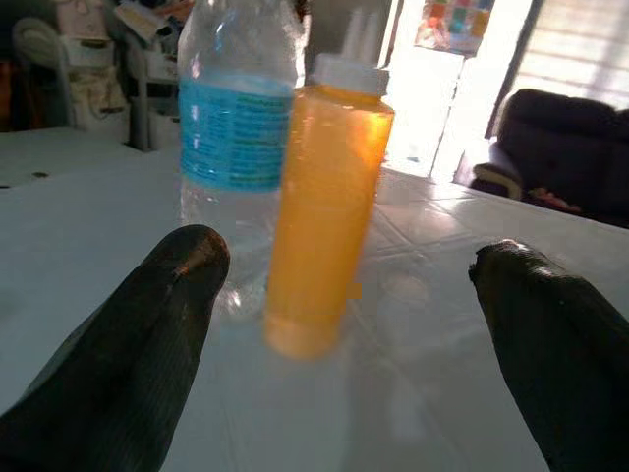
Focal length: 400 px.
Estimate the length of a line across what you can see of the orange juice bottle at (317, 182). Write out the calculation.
Real size ≈ 4.5 cm
Endpoints: (283, 175), (374, 194)
Size in pixels = sqrt((374 - 283)^2 + (194 - 175)^2) = 93 px
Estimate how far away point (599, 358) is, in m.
0.061
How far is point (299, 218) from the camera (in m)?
0.190
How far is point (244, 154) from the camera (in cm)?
19.0
